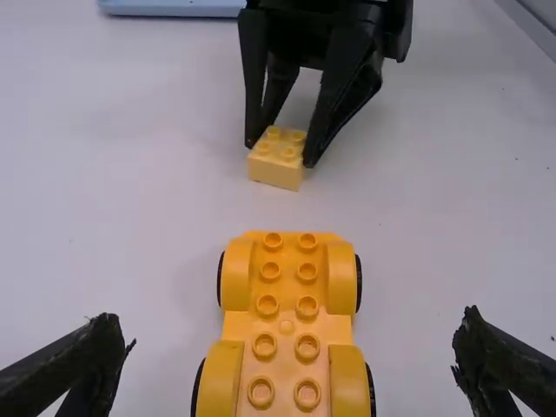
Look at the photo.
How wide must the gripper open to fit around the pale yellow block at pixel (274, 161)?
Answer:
32 millimeters
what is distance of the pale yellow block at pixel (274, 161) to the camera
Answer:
200 millimeters
